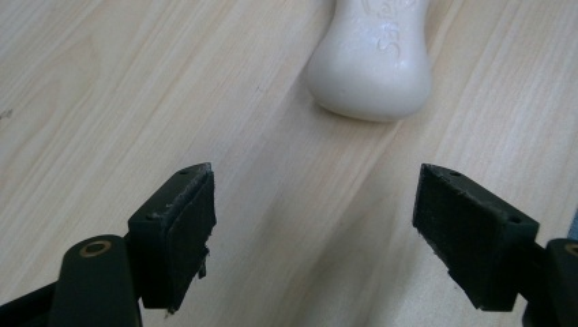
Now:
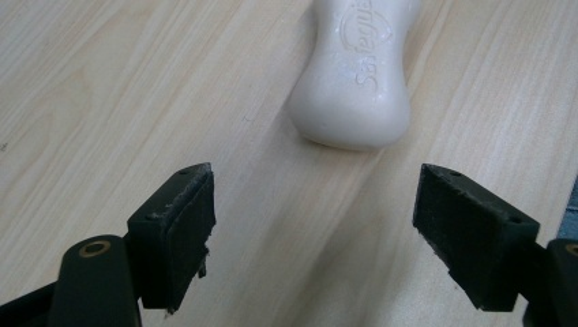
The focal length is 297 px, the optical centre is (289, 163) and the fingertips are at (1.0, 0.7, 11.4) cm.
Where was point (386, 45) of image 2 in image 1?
[409, 12]
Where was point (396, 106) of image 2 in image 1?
[418, 74]
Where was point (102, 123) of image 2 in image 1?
[111, 91]
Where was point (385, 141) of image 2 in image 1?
[405, 110]
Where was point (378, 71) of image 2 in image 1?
[401, 37]
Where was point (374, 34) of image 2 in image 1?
[397, 1]
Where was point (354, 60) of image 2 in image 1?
[376, 25]
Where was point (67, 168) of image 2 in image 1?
[74, 135]
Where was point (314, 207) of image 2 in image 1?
[328, 179]
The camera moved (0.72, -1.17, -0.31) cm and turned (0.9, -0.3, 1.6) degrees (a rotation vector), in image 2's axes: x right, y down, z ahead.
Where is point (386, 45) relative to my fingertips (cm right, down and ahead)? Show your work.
In image 1: (409, 12)
Lens distortion: small
With the camera's turn undone = (409, 12) rotated by (-0.9, 0.3, -1.6) degrees = (406, 14)
Parallax in y = 14 - 45 = -31 px
Pixels from centre = 14 - 163 = -149 px
Depth = (focal length * move down - pixels from centre * move ahead) / parallax = (297 * (-1.17) - (-149) * (-0.31)) / (-31) = (-347.49 - 46.19) / (-31) = -393.68 / (-31) = 12.7 cm
Right of the camera = (x - centre x) * depth / focal length = (386 - 289) * 12.7 / 297 = 4.1 cm
Down from the camera = (y - centre y) * depth / focal length = (45 - 163) * 12.7 / 297 = -5.0 cm
From the fingertips = (right, down, depth) - fingertips = (4.1, -5.0, 12.7) - (1.0, 0.7, 11.4) = (3.1, -5.7, 1.3) cm
If I closed now, would that point be between the fingertips? no
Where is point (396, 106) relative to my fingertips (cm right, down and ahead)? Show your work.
In image 1: (418, 74)
Lens distortion: small
With the camera's turn undone = (418, 74) rotated by (-0.9, 0.3, -1.6) degrees = (417, 75)
Parallax in y = 75 - 106 = -31 px
Pixels from centre = 75 - 163 = -88 px
Depth = (focal length * move down - pixels from centre * move ahead) / parallax = (297 * (-1.17) - (-88) * (-0.31)) / (-31) = (-347.49 - 27.28) / (-31) = -374.77 / (-31) = 12.1 cm
Right of the camera = (x - centre x) * depth / focal length = (396 - 289) * 12.1 / 297 = 4.4 cm
Down from the camera = (y - centre y) * depth / focal length = (106 - 163) * 12.1 / 297 = -2.3 cm
From the fingertips = (right, down, depth) - fingertips = (4.4, -2.3, 12.1) - (1.0, 0.7, 11.4) = (3.4, -3.0, 0.7) cm
If I closed now, would that point be between the fingertips? no
